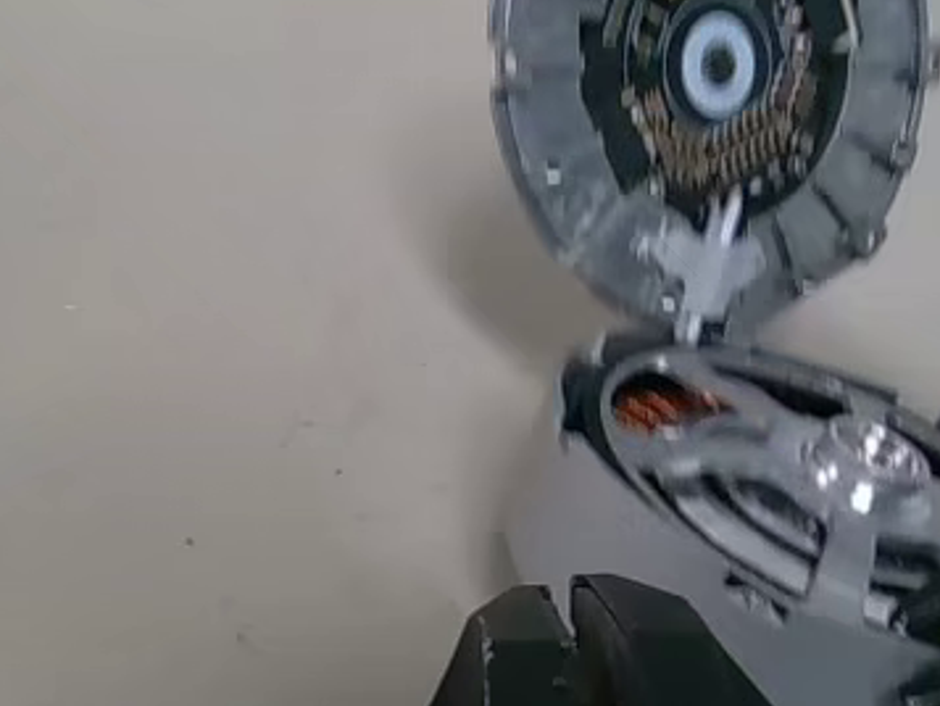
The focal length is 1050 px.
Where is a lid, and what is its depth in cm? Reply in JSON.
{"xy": [720, 56], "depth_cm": 17.9}
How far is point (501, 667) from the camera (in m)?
0.077
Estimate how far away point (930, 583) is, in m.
0.145
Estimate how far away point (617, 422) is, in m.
0.160
